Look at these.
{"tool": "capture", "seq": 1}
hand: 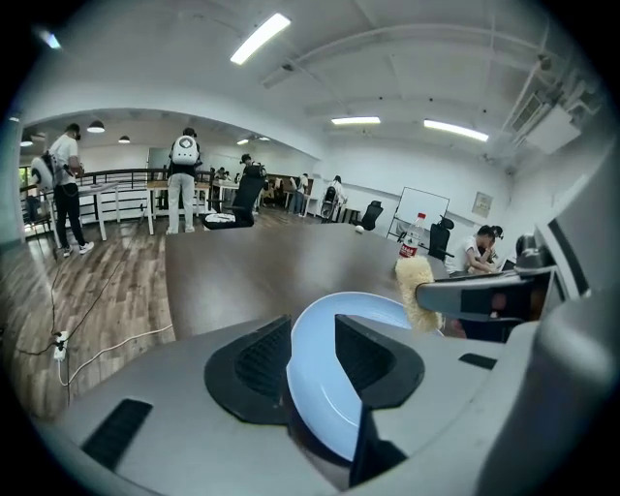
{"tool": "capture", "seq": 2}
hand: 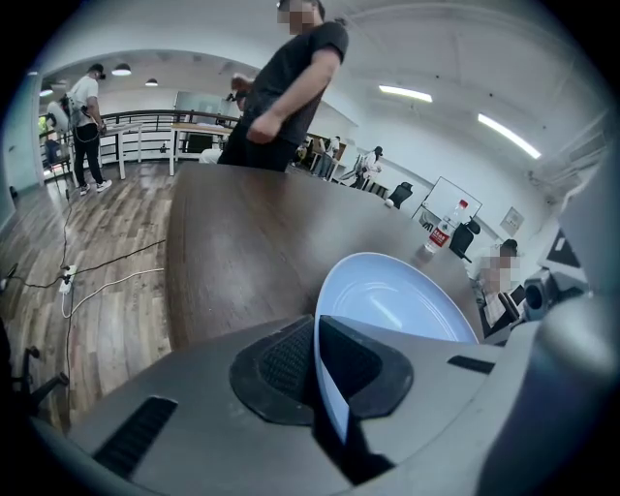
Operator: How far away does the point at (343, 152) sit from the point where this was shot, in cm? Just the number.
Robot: 461.9
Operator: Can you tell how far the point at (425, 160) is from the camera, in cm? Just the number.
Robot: 287.2
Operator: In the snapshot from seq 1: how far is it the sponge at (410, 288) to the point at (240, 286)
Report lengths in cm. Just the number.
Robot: 27.2
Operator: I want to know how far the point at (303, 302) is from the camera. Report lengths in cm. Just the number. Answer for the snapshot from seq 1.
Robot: 26.0
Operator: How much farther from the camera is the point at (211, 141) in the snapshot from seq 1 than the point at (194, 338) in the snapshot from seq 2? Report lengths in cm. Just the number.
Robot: 415.0
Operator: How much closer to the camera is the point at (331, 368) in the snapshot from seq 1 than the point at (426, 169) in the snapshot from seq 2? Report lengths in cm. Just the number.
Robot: 276.1
